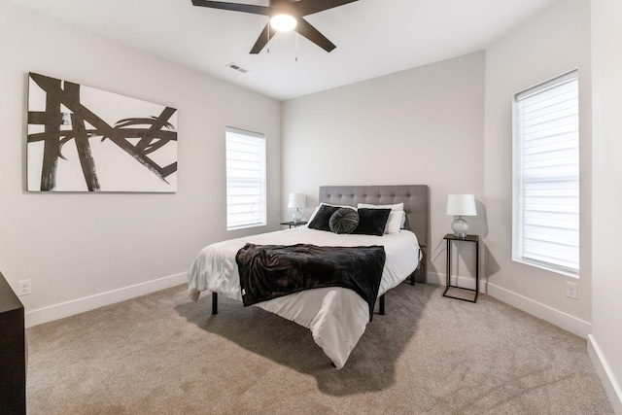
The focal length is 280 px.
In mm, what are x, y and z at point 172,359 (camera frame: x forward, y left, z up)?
(2006, 989, -1082)

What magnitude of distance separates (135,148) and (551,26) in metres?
4.29

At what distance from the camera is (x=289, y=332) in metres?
2.37

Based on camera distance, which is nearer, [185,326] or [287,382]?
[287,382]

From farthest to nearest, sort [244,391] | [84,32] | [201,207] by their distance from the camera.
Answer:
1. [201,207]
2. [84,32]
3. [244,391]

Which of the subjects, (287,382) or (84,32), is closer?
(287,382)

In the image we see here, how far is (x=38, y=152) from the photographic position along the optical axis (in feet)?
8.25

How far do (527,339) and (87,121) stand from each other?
174 inches

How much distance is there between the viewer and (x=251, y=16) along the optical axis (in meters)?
2.61

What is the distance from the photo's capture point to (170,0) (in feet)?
7.88

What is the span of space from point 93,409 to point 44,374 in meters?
0.62

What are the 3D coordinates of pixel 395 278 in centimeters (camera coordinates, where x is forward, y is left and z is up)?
(262, -78, -66)

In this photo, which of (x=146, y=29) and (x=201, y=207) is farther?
(x=201, y=207)

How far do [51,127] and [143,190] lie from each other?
0.95m

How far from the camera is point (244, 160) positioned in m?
4.52

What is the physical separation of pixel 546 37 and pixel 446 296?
2.72m

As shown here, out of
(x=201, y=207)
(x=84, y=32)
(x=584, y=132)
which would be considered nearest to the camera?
(x=584, y=132)

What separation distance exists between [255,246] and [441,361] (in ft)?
5.52

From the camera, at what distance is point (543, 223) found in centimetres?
269

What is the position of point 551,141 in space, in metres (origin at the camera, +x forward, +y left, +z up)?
(2.62, -2.24, 0.62)

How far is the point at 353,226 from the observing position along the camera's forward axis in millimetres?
3400

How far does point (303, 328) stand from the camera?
7.98 feet

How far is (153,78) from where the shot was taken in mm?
3316
